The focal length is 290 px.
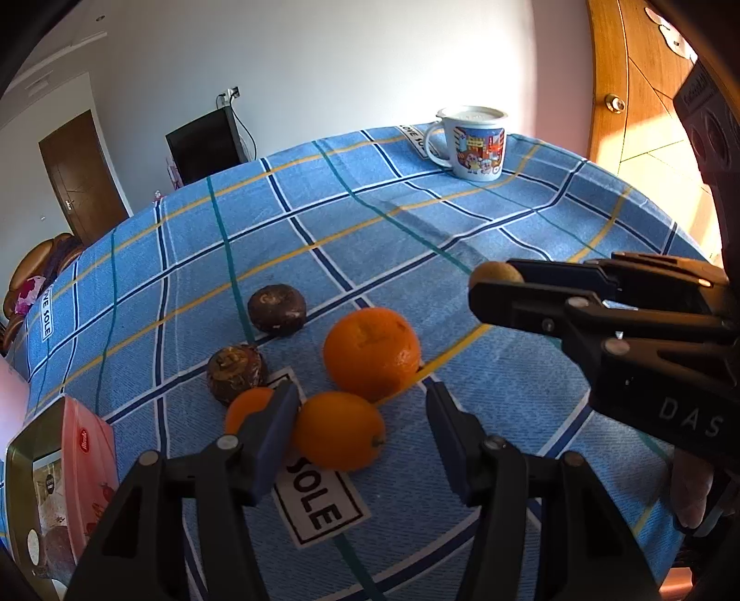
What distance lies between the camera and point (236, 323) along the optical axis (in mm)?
192

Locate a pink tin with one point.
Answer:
[70,467]

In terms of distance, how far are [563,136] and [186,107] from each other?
86.78 inches

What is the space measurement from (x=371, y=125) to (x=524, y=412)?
125.6 cm

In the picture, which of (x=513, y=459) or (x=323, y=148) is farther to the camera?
(x=323, y=148)

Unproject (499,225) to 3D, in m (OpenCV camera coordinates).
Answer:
(0.131, -0.087, 0.238)

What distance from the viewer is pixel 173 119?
140.4 centimetres

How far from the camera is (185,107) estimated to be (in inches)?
50.39

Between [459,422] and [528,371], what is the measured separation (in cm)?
7.9

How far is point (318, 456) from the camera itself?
0.102 meters

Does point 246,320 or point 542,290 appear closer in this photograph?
point 542,290

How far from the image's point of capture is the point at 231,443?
0.072 m

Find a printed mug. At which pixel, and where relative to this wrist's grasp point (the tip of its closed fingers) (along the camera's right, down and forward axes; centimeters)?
(474, 141), offset (14.3, -25.6, 15.7)

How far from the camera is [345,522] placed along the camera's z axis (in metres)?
0.099

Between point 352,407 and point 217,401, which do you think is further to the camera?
point 217,401

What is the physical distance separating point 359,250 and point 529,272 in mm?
148

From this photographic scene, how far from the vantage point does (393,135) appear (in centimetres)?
36.7

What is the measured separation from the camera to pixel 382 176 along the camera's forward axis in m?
0.339

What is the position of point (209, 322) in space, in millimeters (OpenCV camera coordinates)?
(-117, 5, 196)
